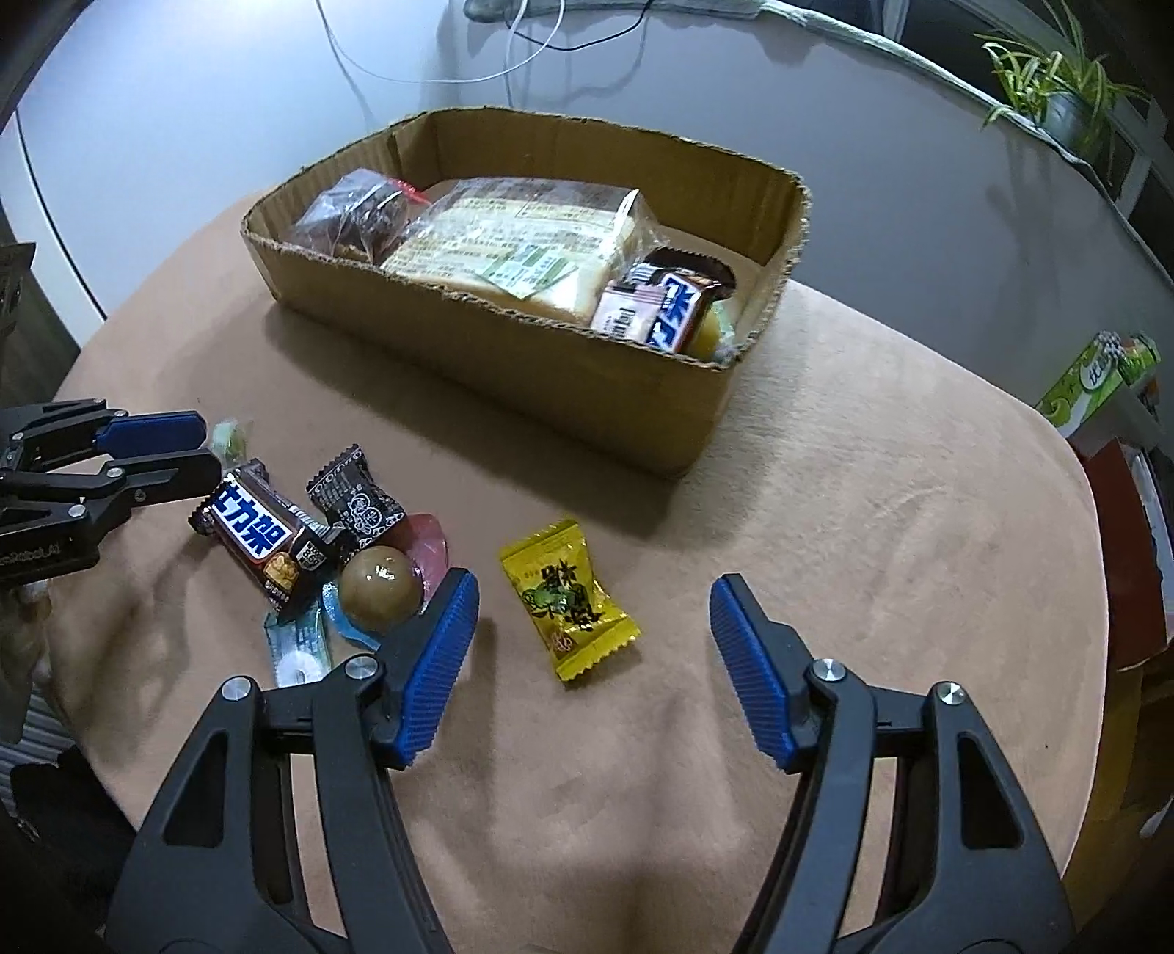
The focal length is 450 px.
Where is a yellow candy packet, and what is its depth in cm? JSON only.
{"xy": [580, 624], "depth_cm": 12.3}
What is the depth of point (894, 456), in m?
0.172
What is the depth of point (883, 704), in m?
0.065
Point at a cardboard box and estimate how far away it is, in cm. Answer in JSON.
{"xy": [646, 405], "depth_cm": 12.6}
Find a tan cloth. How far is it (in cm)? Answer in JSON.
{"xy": [899, 511], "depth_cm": 15.7}
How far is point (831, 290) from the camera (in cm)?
57.4
